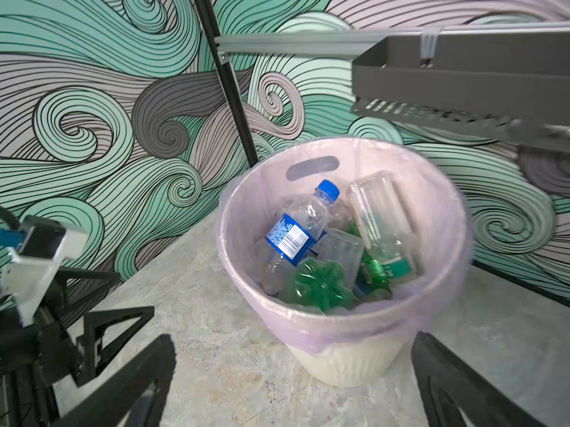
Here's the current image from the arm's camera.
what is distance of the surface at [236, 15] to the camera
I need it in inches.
The camera is 22.4 inches from the surface at [236, 15].
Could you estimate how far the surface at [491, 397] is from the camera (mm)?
It's roughly 62 millimetres from the lens.
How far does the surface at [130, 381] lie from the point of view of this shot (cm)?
The camera is 7.4 centimetres from the surface at [130, 381].
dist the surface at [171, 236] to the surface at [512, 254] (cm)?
That's roughly 86.3 centimetres.
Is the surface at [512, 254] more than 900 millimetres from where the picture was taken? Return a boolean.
False
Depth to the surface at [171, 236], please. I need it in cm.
Approximately 77.5 centimetres.
